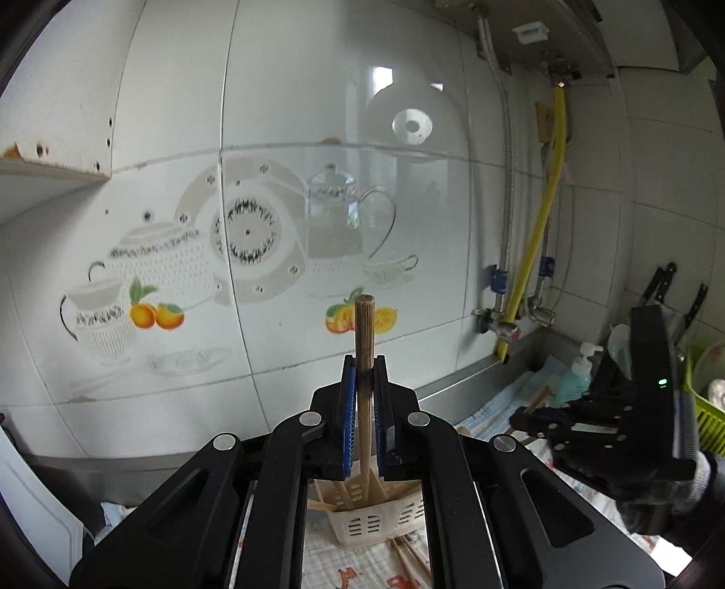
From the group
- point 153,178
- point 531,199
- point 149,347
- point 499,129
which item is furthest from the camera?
point 531,199

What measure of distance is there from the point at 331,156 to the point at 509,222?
0.892ft

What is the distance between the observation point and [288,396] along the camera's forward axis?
335 millimetres

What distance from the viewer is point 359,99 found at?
10.43 inches

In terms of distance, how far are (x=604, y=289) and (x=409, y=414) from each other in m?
0.627

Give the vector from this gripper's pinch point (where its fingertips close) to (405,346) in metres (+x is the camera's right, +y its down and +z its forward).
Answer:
(0.059, 0.044, 0.270)

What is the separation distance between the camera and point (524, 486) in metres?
0.048

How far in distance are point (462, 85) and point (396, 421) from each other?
44.7 centimetres

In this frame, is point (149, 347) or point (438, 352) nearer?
point (149, 347)

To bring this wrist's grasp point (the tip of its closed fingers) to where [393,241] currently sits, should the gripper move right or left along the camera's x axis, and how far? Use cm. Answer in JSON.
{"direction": "right", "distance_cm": 3.4}

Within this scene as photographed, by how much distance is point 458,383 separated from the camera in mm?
450

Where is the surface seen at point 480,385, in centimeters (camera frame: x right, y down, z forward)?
(22.2, 17.8, 48.8)

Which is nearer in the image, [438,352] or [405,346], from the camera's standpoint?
[405,346]

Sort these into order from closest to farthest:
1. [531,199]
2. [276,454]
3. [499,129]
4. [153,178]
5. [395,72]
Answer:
1. [276,454]
2. [153,178]
3. [395,72]
4. [499,129]
5. [531,199]

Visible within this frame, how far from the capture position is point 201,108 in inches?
7.67

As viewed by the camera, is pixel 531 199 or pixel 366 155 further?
pixel 531 199

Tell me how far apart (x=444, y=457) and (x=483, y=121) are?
1.499ft

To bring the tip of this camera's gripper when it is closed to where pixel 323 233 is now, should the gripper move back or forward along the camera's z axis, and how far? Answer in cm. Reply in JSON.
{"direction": "forward", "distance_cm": 16.6}

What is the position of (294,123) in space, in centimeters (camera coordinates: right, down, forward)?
(-7.4, -17.6, 24.5)

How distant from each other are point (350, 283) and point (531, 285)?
383 millimetres

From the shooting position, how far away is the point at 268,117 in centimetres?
23.0

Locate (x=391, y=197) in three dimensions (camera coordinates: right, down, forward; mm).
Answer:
(30, -115, 321)

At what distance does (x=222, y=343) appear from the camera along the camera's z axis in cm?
27.7

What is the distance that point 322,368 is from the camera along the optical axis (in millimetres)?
346

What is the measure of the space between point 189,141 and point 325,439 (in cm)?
27.9

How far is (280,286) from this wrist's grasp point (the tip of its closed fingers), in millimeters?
190

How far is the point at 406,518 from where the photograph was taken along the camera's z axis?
257 mm
